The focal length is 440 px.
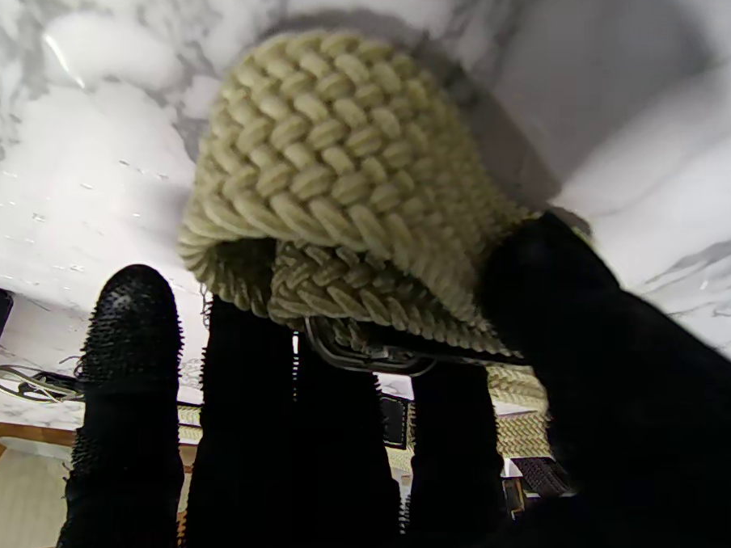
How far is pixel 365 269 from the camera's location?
0.083 m

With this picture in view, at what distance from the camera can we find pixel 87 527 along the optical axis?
0.285 ft

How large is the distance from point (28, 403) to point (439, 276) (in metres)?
0.372

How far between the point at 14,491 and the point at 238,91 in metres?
0.604

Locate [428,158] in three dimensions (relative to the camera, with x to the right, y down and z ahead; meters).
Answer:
(0.010, -0.018, 0.072)

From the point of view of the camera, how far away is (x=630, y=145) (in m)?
0.098

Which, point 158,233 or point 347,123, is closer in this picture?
point 347,123

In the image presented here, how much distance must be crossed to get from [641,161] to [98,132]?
0.117m

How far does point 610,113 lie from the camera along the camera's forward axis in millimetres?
90

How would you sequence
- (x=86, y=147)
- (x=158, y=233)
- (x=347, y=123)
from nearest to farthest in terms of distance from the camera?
(x=347, y=123) < (x=86, y=147) < (x=158, y=233)

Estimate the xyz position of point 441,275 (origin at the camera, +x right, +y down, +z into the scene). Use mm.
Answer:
(13, 0, 77)

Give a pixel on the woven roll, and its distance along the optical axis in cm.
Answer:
(336, 183), 6.7 cm

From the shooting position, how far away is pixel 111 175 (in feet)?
0.326

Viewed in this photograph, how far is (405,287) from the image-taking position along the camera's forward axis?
3.38 inches

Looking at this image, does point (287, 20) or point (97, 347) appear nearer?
point (287, 20)

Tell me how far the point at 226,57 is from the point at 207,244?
33 millimetres

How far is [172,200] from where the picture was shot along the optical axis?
10.8cm

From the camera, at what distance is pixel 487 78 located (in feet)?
0.267
